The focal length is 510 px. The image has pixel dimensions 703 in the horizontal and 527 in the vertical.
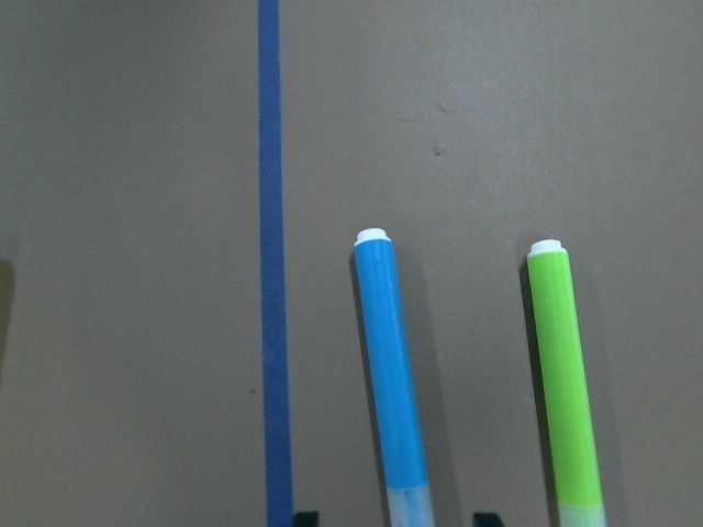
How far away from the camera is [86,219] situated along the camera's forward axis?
0.219m

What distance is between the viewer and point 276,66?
0.766 feet

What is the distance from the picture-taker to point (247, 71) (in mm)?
233

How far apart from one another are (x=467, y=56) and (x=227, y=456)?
0.199m

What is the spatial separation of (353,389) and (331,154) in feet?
0.329

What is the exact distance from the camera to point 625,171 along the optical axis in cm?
21.4

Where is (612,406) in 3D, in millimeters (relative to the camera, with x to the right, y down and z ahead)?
(99, 55, 192)

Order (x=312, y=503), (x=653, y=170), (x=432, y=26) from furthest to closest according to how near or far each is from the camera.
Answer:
(x=432, y=26) > (x=653, y=170) > (x=312, y=503)

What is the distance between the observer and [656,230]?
0.207 meters

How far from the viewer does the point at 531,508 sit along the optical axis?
0.607 ft

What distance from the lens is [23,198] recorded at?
8.79 inches

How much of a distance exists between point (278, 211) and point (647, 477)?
0.576ft

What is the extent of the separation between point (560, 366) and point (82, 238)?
0.200 m

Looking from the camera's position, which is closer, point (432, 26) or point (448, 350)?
point (448, 350)

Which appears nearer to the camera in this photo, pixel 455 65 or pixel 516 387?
pixel 516 387

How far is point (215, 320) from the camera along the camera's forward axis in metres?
0.207

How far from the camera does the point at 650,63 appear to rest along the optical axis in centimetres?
22.4

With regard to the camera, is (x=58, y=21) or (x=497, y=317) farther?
(x=58, y=21)

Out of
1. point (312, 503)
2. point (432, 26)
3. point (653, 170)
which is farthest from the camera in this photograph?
point (432, 26)

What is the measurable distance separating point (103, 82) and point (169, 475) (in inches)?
6.95

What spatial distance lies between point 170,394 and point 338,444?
6.9 centimetres

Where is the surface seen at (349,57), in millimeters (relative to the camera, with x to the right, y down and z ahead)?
(-1, -94, 233)

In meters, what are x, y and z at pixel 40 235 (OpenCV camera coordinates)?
(-0.135, -0.011, 0.219)
